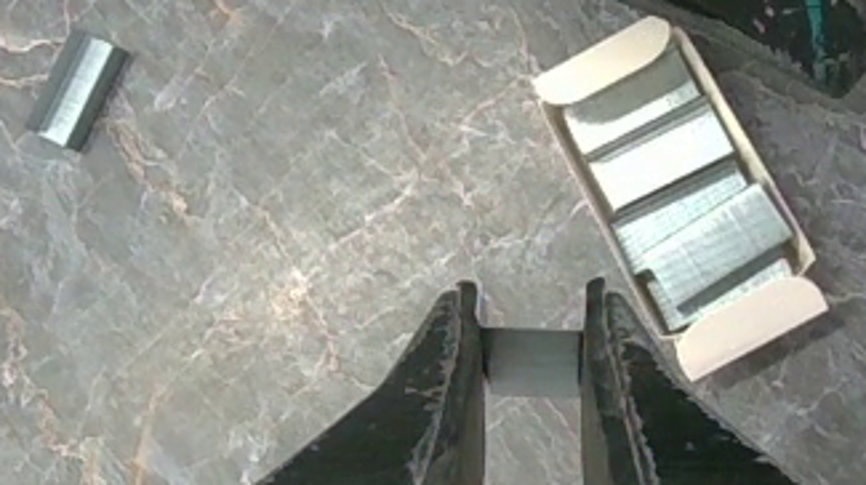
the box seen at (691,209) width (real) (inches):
1.3
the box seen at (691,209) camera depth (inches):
8.7
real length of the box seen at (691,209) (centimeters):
6.6
